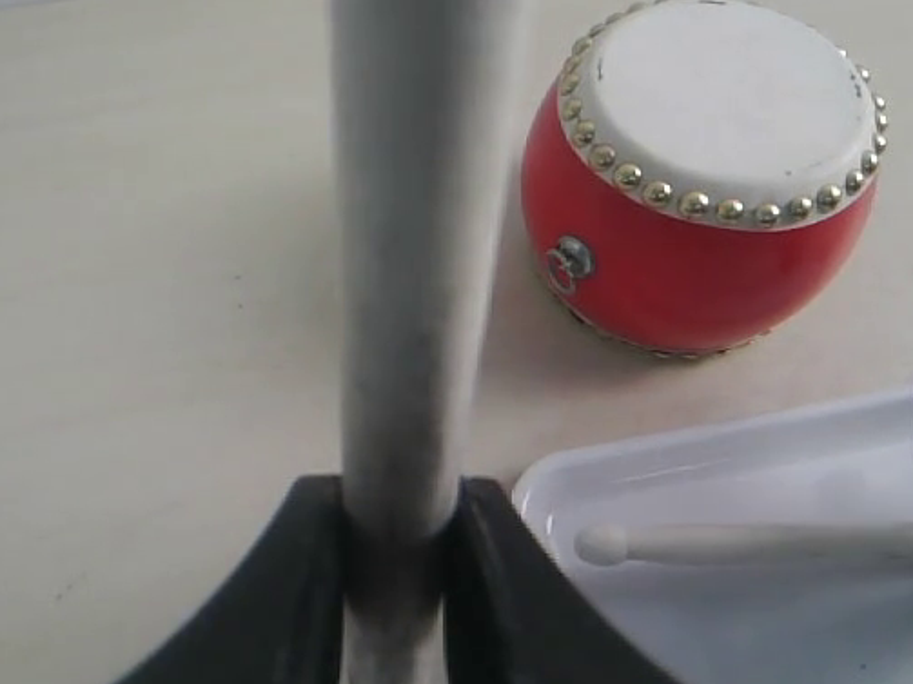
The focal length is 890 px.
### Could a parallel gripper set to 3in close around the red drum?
No

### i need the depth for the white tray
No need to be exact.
Roughly 13in

